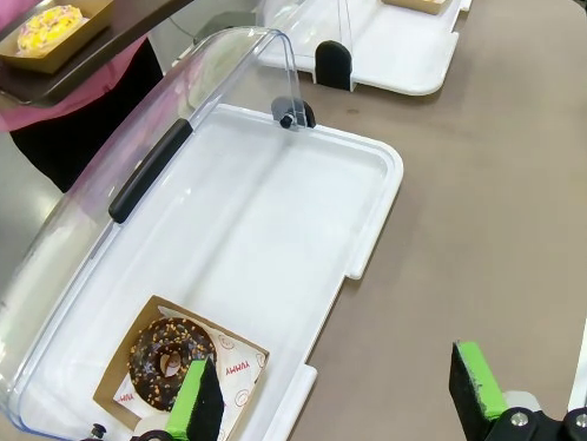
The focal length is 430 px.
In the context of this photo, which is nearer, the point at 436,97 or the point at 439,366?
the point at 439,366

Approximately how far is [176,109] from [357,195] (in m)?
0.24

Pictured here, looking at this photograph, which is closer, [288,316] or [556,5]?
[288,316]

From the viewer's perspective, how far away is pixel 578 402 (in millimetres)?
451

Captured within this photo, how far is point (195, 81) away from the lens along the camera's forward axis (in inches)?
14.15

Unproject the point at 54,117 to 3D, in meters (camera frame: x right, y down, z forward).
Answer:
(-0.440, -0.189, 0.685)

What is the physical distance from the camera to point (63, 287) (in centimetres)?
26.0

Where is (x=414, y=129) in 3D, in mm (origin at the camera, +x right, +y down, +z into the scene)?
(160, -123, 547)

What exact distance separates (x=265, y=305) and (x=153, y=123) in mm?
213

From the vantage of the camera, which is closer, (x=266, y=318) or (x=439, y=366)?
(x=439, y=366)

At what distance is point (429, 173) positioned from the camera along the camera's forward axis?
1.656ft

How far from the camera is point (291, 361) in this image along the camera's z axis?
0.39 m

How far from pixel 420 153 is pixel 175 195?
0.32 m

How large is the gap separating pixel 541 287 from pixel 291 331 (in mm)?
276

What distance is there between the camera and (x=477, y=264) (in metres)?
0.43

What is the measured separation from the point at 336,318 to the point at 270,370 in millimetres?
85

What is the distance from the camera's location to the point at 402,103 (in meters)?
0.57

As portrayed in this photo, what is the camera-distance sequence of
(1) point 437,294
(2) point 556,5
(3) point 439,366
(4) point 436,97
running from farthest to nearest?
(2) point 556,5 > (4) point 436,97 > (1) point 437,294 > (3) point 439,366

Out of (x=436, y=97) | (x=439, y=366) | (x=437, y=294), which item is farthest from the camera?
(x=436, y=97)

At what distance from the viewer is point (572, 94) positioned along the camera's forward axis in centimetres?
55.9

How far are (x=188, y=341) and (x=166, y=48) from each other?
2.16m

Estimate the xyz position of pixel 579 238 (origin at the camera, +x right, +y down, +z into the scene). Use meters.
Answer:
(0.341, 0.020, 0.431)

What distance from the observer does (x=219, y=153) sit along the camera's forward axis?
1.829ft
